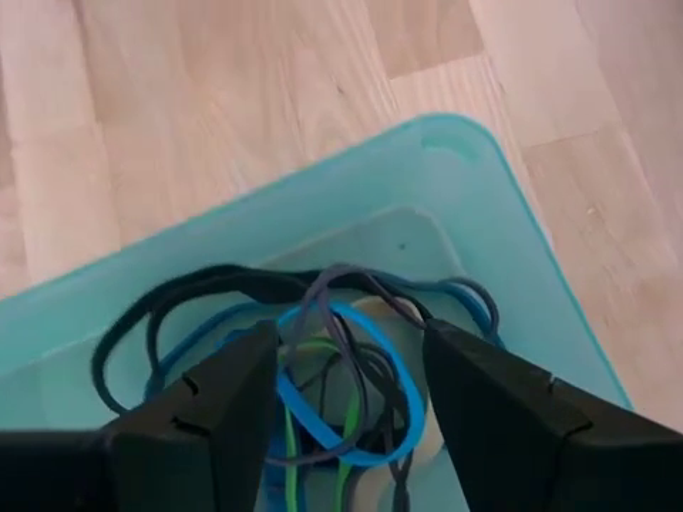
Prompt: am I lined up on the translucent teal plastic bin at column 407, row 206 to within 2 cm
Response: no

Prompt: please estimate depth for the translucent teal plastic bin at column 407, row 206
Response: ~20.7 cm

